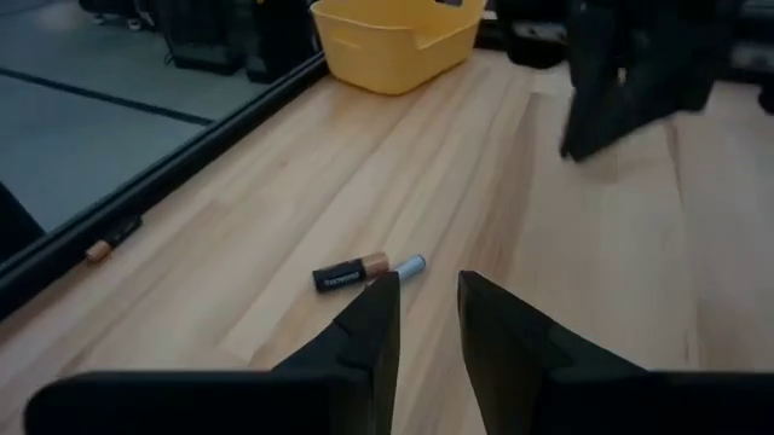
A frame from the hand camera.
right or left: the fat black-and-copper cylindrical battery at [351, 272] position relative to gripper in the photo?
Left.
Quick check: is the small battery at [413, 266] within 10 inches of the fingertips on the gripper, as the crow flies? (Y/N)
Y.
